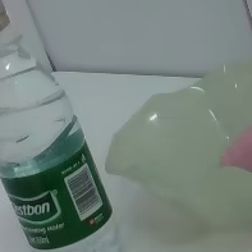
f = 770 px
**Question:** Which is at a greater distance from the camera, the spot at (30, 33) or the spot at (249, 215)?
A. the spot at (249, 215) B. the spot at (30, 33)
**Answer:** B

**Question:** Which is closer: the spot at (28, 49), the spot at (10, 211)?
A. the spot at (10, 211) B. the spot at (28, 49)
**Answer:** A

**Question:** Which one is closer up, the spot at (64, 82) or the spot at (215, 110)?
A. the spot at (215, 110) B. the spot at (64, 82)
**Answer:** A

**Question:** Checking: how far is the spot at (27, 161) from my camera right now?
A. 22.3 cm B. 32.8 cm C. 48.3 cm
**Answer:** C

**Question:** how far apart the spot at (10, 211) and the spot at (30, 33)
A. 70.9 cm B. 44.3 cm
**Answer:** B

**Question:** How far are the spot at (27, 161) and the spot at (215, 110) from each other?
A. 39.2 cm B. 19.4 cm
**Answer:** B

